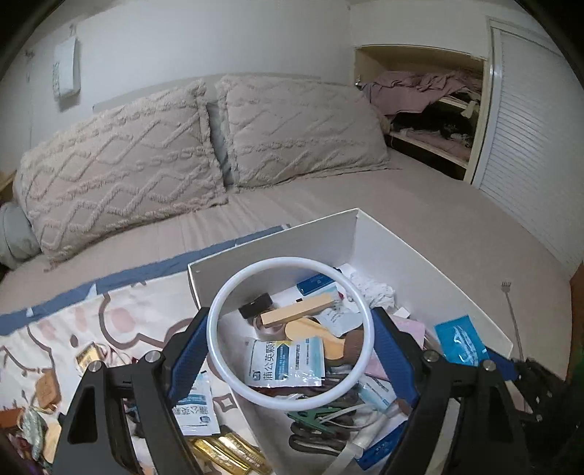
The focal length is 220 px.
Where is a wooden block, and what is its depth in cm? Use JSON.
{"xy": [298, 311], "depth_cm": 28.0}
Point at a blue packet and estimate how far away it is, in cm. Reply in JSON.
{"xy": [461, 345], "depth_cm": 13.9}
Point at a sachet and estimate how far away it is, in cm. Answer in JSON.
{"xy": [285, 361], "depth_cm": 22.4}
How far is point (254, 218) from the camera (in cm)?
54.5
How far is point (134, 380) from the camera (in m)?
0.053
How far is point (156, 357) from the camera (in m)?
0.067
